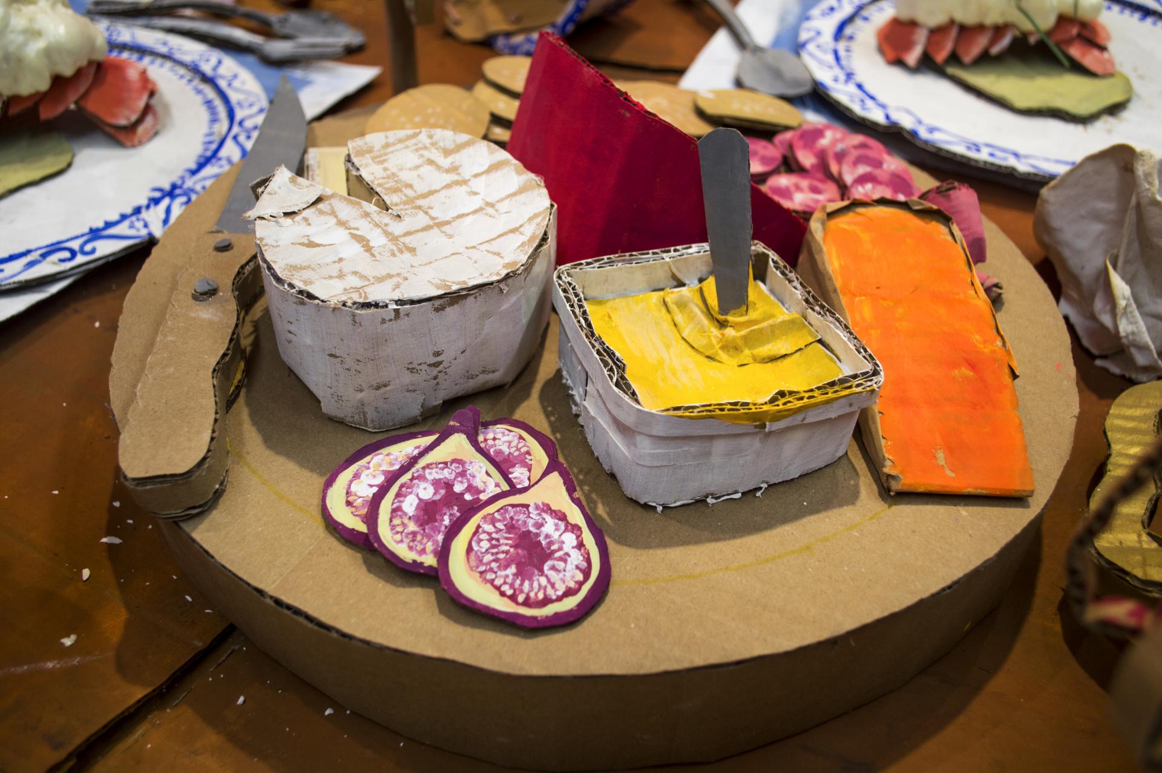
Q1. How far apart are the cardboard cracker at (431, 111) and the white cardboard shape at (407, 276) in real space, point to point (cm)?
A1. 23.4 cm

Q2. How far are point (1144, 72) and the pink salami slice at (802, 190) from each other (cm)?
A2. 33.7 cm

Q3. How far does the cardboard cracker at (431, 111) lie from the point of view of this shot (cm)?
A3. 66.5 cm

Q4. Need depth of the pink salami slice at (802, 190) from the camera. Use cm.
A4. 61.5 cm

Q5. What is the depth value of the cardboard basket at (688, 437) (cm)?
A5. 43.3 cm

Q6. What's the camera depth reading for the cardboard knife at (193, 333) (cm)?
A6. 47.3 cm

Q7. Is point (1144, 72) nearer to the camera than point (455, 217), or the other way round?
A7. point (455, 217)

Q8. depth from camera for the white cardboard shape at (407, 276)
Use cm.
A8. 46.0 cm

